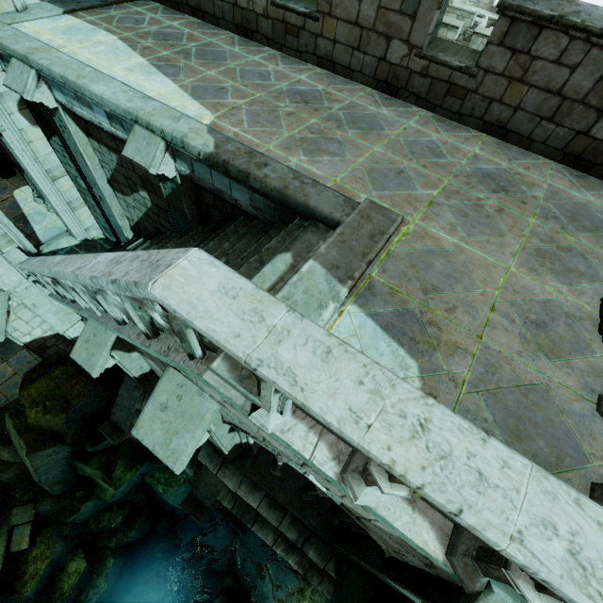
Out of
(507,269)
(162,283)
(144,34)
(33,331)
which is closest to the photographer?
(162,283)

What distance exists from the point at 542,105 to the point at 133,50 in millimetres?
7487

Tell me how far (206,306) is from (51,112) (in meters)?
7.97

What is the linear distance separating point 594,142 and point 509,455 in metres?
6.08

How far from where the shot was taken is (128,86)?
16.3 ft

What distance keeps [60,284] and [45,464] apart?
9.21 m

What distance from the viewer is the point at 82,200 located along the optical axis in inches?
358

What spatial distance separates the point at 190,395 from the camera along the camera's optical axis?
3.33m

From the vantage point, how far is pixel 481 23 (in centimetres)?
4078

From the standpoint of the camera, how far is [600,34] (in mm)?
4059

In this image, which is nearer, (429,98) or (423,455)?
(423,455)

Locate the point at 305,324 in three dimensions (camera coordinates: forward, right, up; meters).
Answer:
(1.52, 0.02, -0.12)

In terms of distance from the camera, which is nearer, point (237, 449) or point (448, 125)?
point (448, 125)

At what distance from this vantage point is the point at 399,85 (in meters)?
5.80

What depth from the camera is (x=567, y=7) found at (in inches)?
168

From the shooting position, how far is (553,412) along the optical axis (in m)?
2.72

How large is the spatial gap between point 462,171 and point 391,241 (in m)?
2.19

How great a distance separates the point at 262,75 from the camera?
232 inches

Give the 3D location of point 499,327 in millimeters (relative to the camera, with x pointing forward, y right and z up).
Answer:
(3178, 2090, -273)

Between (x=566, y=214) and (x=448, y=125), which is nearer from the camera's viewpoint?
(x=566, y=214)

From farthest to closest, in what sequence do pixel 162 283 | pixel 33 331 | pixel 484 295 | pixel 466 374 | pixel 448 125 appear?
pixel 33 331
pixel 448 125
pixel 484 295
pixel 466 374
pixel 162 283

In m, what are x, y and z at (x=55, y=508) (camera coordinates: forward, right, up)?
(11.87, -9.70, -8.14)

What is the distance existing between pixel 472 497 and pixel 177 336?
219cm
